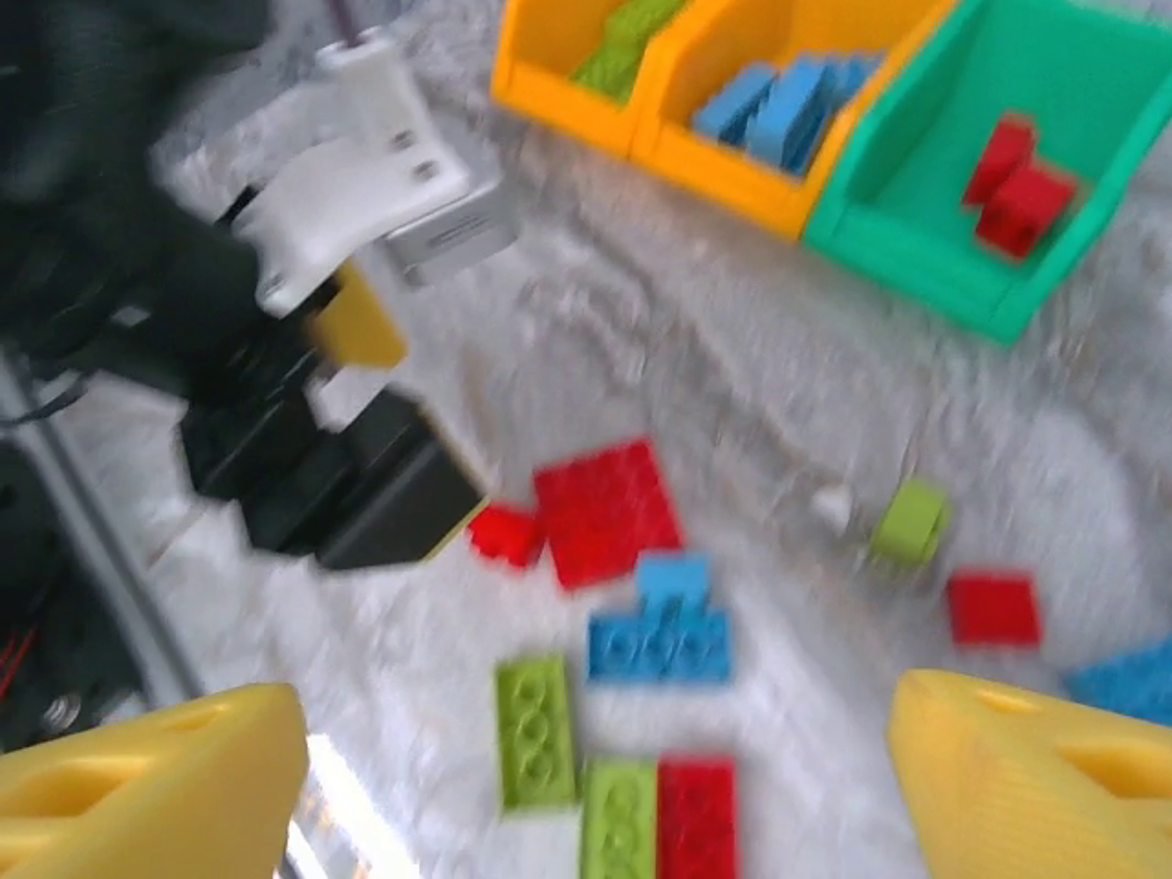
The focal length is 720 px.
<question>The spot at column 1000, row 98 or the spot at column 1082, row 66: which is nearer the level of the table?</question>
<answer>The spot at column 1000, row 98 is lower.</answer>
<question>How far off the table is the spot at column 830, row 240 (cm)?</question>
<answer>It's 3.5 cm up.</answer>
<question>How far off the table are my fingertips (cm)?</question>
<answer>The tips are 24.9 cm up.</answer>
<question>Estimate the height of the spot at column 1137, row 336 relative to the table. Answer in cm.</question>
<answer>Its height is 0.0 cm.</answer>
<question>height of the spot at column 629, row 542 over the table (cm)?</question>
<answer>Its height is 1.9 cm.</answer>
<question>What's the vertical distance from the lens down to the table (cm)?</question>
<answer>The camera is at 34.7 cm.</answer>
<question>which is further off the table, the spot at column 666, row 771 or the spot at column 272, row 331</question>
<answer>It's the spot at column 272, row 331.</answer>
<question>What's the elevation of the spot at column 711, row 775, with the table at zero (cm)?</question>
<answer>It's 1.9 cm up.</answer>
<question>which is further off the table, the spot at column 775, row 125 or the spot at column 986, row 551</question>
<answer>It's the spot at column 775, row 125.</answer>
